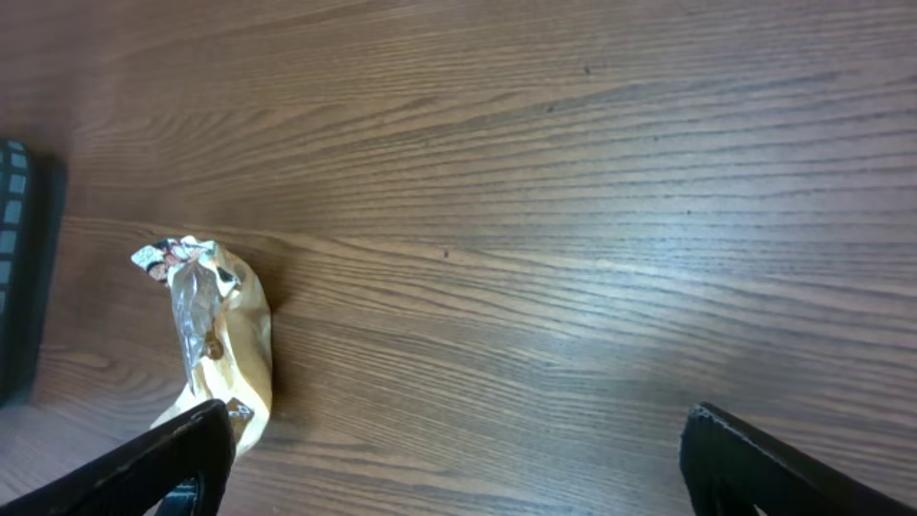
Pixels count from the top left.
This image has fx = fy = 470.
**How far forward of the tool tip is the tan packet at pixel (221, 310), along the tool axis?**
Around 244 mm forward.

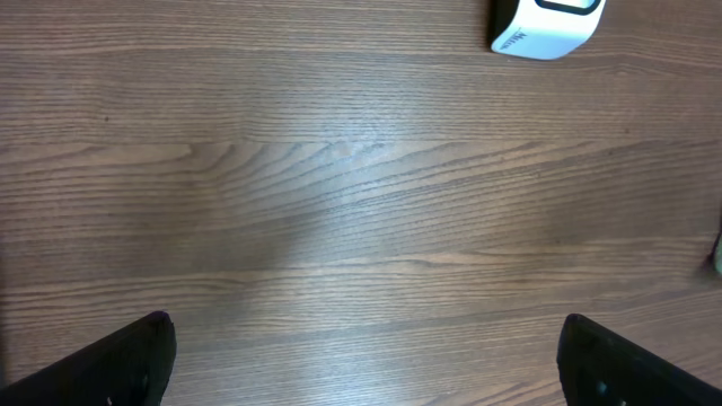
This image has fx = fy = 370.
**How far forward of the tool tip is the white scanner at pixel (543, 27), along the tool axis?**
Around 313 mm forward.

